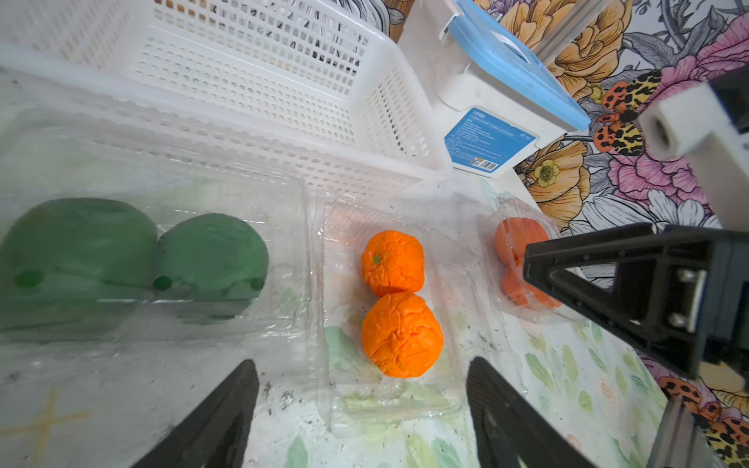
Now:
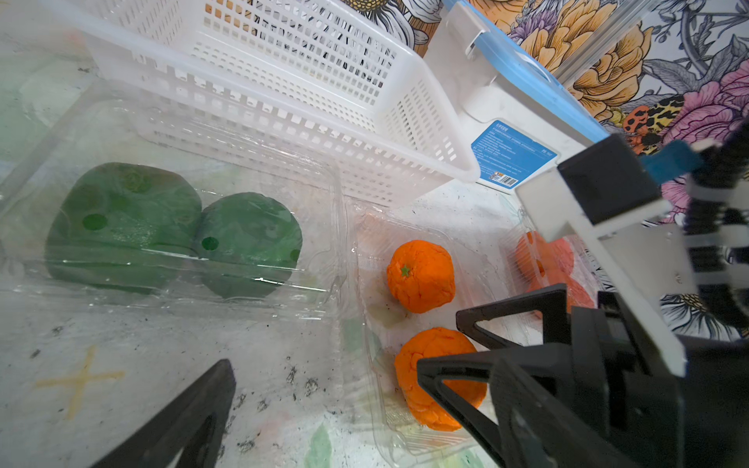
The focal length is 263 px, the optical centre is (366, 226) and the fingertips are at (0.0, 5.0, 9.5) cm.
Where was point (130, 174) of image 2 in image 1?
[72, 216]
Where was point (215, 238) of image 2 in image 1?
[169, 277]
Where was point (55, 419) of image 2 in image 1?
[22, 466]
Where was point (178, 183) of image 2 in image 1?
[129, 216]
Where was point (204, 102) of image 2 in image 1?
[150, 123]
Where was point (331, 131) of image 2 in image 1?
[292, 145]
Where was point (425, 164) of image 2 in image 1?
[396, 169]
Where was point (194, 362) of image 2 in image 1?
[165, 391]
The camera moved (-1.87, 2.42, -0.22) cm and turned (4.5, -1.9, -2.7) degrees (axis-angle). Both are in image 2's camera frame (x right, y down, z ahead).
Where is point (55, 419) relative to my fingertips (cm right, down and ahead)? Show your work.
In image 1: (22, 466)
Lens distortion: small
Corrected for the turn = (22, 466) rotated by (-4.5, 1.9, 2.7) degrees = (9, 477)
Shift in y = 477 − 419 = 58 px
Pixels from centre = 477 − 226 = 251 px
Depth = (focal length × move down − pixels from centre × move ahead) / shift = (263 × 2.42 − 251 × (-0.22)) / 58 = (636.46 − (-55.22)) / 58 = 691.68 / 58 = 11.9 cm
Right of the camera ≈ -14.1 cm
Down from the camera ≈ 8.2 cm
From the fingertips = (right, down, depth) − fingertips = (-14.1, 8.2, 11.9) − (0.0, 5.0, 9.5) = (-14.1, 3.2, 2.4) cm
If I closed now, would that point be between the fingertips? no
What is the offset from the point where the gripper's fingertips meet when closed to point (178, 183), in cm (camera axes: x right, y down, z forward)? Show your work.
In image 1: (129, 216)
Lens distortion: small
Corrected for the turn = (129, 216) rotated by (-4.5, 1.9, 2.7) degrees = (145, 226)
Shift in y = 226 − 183 = 43 px
Pixels from centre = 226 − 226 = 0 px
Depth = (focal length × move down − pixels from centre × move ahead) / shift = (263 × 2.42 − 0 × (-0.22)) / 43 = (636.46 − 0) / 43 = 636.46 / 43 = 14.8 cm
Right of the camera ≈ -10.5 cm
Down from the camera ≈ -2.2 cm
From the fingertips = (right, down, depth) − fingertips = (-10.5, -2.2, 14.8) − (0.0, 5.0, 9.5) = (-10.5, -7.2, 5.3) cm
If I closed now, would that point be between the fingertips? no
